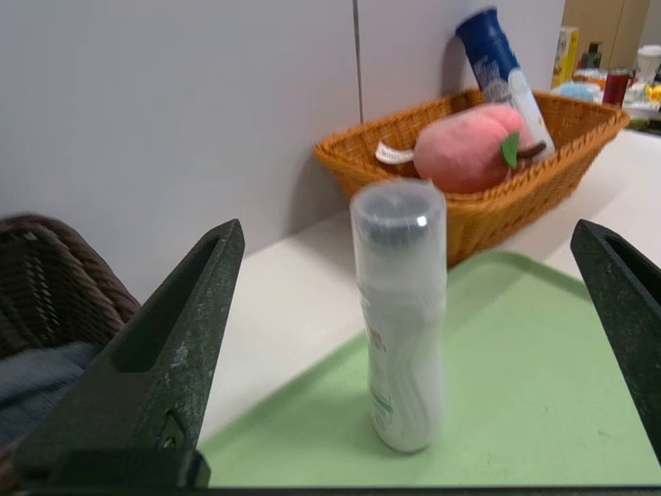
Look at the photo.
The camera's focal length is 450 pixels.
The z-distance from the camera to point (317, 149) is 42 cm.
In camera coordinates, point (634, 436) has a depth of 24 cm.
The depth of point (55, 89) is 29 cm.
